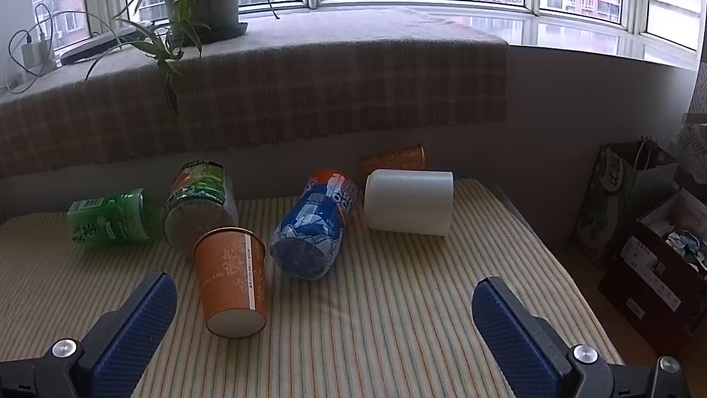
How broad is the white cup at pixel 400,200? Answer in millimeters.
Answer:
69 mm.
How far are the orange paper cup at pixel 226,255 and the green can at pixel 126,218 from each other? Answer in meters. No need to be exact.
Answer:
0.16 m.
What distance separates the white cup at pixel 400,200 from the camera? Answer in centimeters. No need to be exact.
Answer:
38 cm.
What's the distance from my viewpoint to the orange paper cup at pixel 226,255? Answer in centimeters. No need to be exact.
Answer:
30 cm.
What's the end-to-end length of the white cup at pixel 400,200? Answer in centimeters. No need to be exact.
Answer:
10 cm.
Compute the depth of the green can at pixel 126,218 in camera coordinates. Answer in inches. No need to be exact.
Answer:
15 in.
